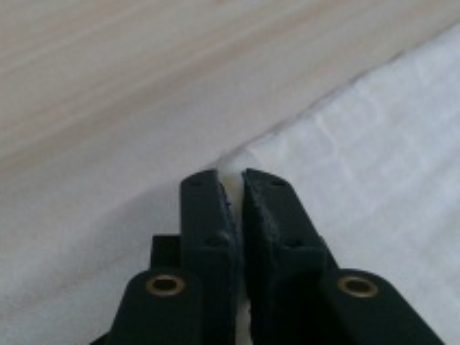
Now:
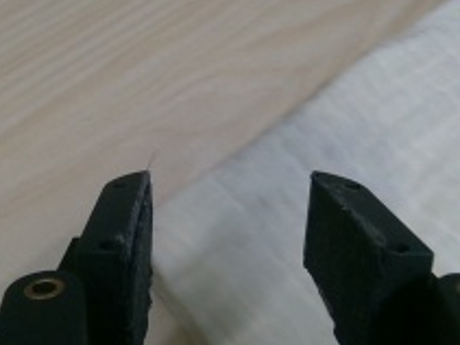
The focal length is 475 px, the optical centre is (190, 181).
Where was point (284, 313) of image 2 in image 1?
out of view
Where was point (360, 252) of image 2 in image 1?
on the gripper
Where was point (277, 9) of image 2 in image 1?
out of view
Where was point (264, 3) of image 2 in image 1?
out of view
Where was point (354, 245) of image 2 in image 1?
on the gripper
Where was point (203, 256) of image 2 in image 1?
out of view
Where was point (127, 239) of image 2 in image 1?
on the gripper
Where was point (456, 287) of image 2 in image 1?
on the gripper
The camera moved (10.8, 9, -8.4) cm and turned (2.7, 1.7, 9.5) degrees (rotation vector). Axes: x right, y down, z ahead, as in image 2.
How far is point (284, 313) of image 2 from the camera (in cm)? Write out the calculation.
In image 1: out of view, so can't triangulate
Depth ≈ 14.4 cm
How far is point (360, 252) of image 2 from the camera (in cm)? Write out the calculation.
In image 1: it moves with the camera, so can't triangulate
Depth ≈ 7.9 cm
